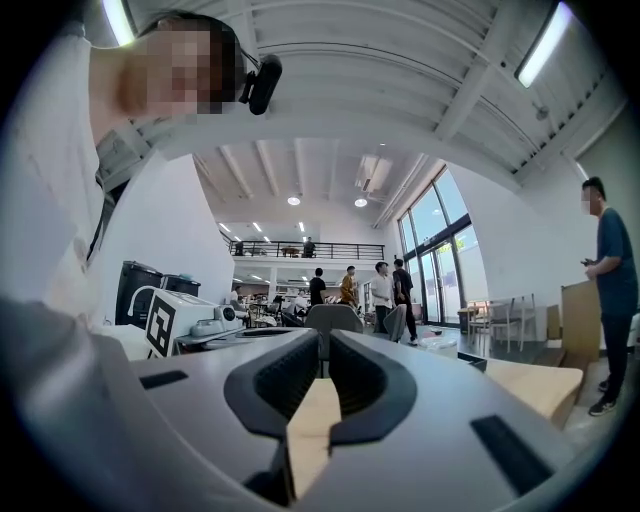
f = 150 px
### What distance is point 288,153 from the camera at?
4950 mm

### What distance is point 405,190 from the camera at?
4758 mm

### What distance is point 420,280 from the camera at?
4573 mm

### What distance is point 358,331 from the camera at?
1013 mm

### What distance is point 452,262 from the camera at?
3299 mm

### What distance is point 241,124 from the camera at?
1151 mm

